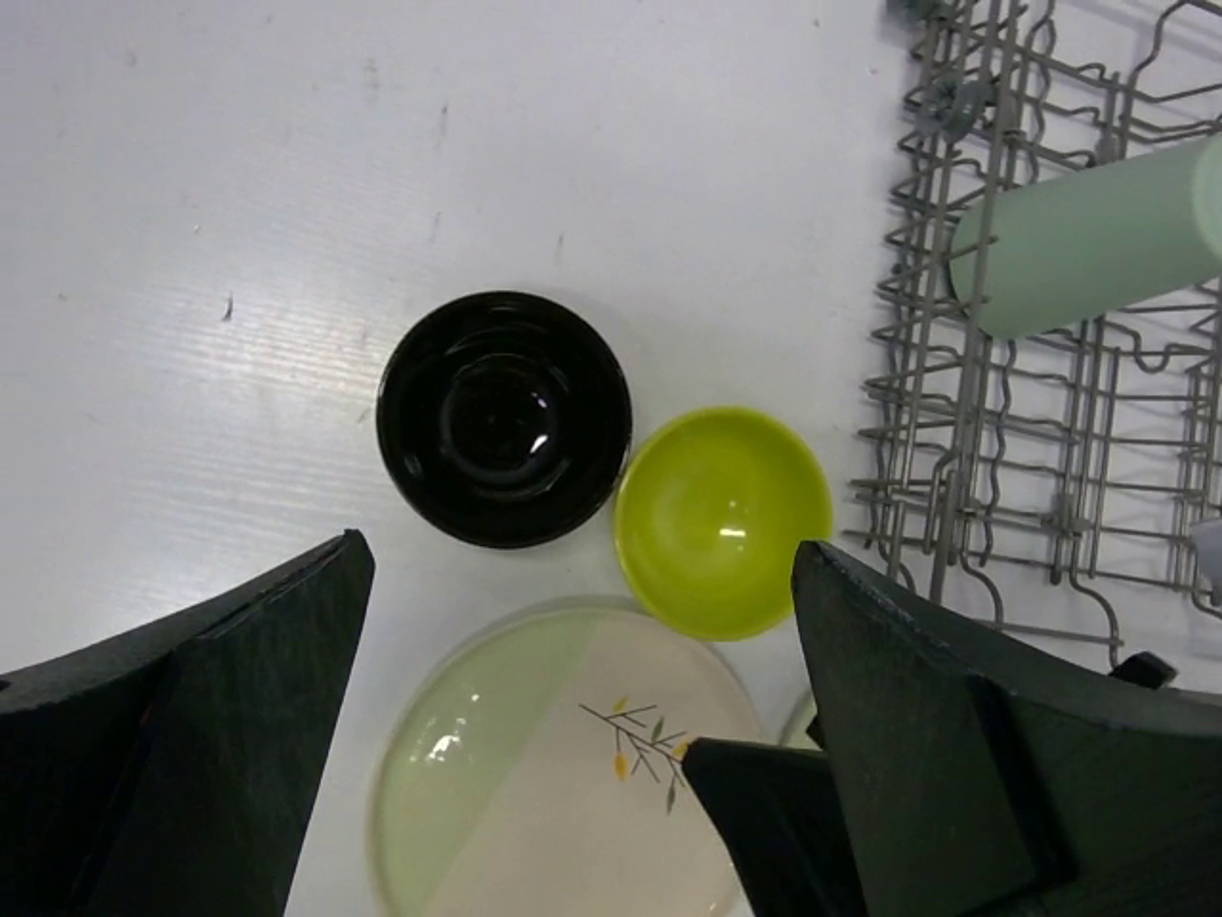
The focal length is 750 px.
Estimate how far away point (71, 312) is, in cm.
33.9
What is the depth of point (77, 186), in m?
0.339
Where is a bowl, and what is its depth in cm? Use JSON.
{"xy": [722, 491], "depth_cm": 39.7}
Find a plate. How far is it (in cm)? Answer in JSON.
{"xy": [531, 797], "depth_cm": 38.5}
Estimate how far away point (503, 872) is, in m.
0.381
